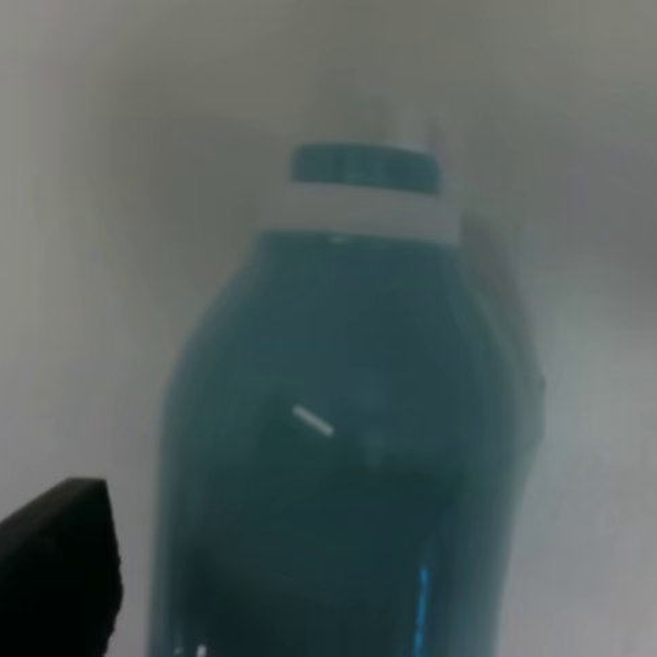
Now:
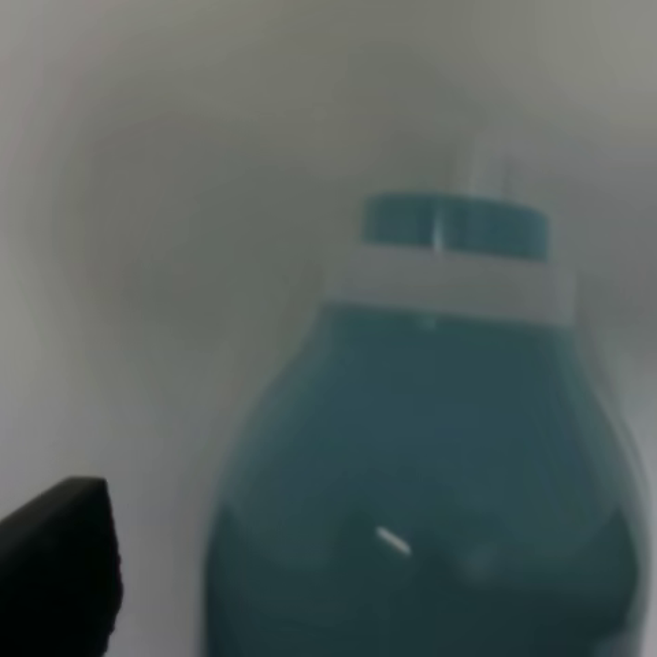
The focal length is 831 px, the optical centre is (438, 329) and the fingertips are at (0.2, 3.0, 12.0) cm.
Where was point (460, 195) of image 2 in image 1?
[373, 145]
